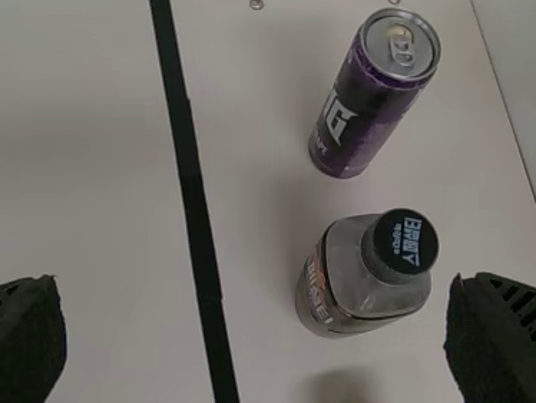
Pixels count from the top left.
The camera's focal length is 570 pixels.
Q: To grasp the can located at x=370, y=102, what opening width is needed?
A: 0.053 metres
